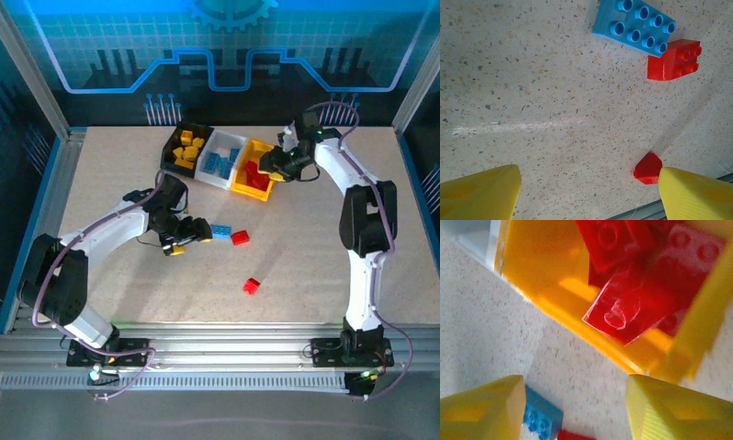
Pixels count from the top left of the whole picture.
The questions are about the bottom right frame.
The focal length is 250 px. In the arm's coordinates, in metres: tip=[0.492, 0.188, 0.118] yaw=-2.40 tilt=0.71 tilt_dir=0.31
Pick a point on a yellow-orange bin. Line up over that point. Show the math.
Yellow-orange bin: pixel (534, 237)
Where the gripper would land: (655, 329)
Gap right in the image ≈ -0.071 m
Gap up in the image ≈ 0.060 m
Image right, in the arm's axes = (cos(yaw), sin(yaw)) = (cos(-2.40), sin(-2.40)) = (-0.737, -0.675)
Image up, in the arm's axes = (-sin(yaw), cos(yaw)) = (0.675, -0.737)
Move = gap right * image right + gap up * image up = -0.071 * (-0.737, -0.675) + 0.060 * (0.675, -0.737) = (0.093, 0.004) m
Target = tip + move = (0.492, 0.188) + (0.093, 0.004) = (0.585, 0.192) m
Length of the move = sqrt(0.093^2 + 0.004^2) = 0.093 m
Lined up before the move (within 0.02 m)? 0.093 >= 0.02, so no
